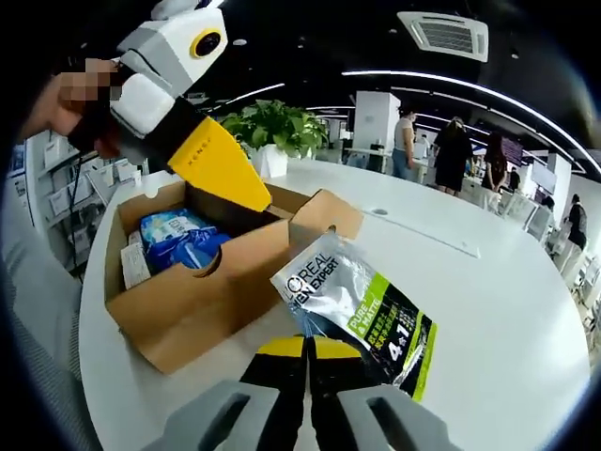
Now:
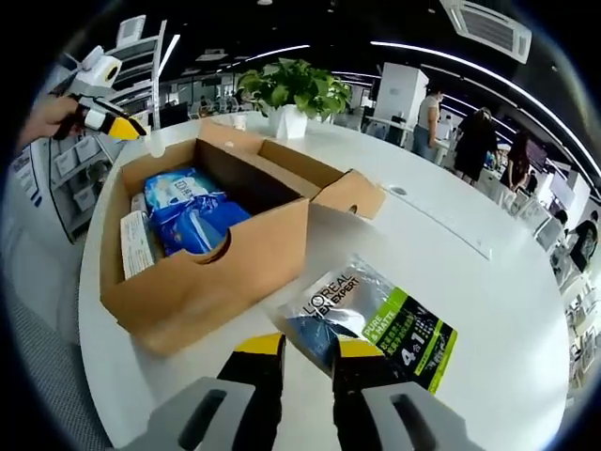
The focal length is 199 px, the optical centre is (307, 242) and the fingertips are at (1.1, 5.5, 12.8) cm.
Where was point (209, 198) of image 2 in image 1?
[201, 231]
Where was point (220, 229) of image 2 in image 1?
[212, 254]
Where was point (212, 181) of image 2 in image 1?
[203, 219]
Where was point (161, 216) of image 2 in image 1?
[158, 249]
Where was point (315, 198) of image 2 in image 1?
[294, 218]
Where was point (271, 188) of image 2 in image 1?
[256, 218]
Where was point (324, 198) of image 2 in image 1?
[301, 218]
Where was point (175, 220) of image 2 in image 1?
[171, 252]
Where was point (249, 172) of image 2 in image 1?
[234, 208]
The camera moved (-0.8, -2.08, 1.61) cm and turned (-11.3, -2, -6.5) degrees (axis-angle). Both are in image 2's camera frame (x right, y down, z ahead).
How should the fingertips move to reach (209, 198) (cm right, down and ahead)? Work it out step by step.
Match in image 1: (201, 231)
Lens distortion: too large to triangulate
Estimated depth ≈ 19.7 cm
Right of the camera ≈ -10.9 cm
Down from the camera ≈ -4.9 cm
From the fingertips = (right, down, depth) - fingertips = (-10.9, -4.9, 19.7) - (1.1, 5.5, 12.8) = (-12.0, -10.4, 6.9) cm
Between the fingers? no
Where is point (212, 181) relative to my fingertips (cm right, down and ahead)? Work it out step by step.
Match in image 1: (203, 219)
Lens distortion: too large to triangulate
Estimated depth ≈ 26.6 cm
Right of the camera ≈ -14.4 cm
Down from the camera ≈ -9.1 cm
From the fingertips = (right, down, depth) - fingertips = (-14.4, -9.1, 26.6) - (1.1, 5.5, 12.8) = (-15.5, -14.6, 13.8) cm
Between the fingers? no
